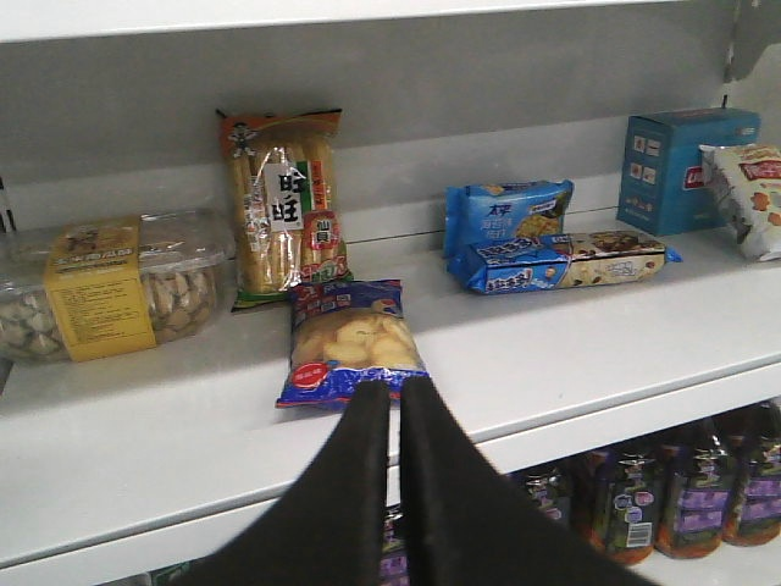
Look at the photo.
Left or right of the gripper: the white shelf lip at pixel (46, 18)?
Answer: Left.
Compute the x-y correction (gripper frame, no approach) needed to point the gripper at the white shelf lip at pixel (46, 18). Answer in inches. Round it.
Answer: 6 inches to the left, then 3 inches up.
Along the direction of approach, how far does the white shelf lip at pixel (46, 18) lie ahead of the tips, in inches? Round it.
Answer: 7 inches.
